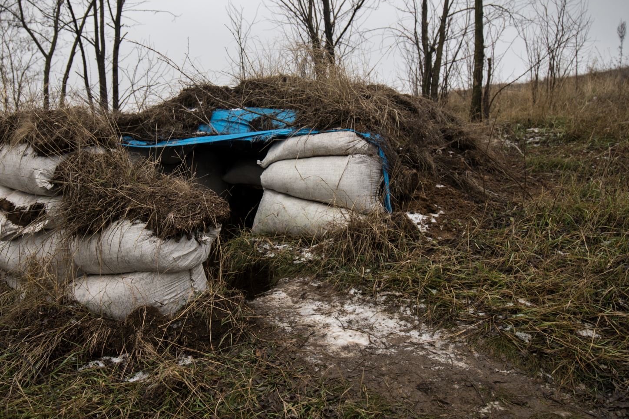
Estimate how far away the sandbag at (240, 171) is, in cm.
424.6
